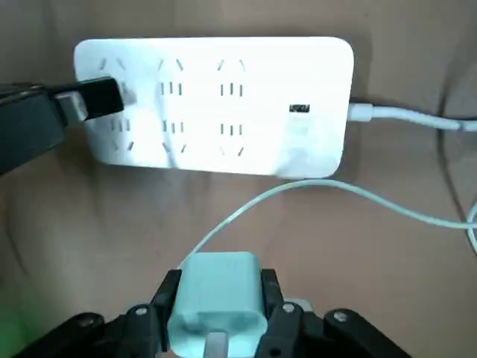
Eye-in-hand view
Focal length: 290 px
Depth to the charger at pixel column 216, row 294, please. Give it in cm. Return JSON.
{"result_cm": 12.2}

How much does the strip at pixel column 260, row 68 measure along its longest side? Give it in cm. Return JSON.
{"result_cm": 16.1}

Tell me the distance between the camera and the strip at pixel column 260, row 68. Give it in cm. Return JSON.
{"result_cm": 17.6}

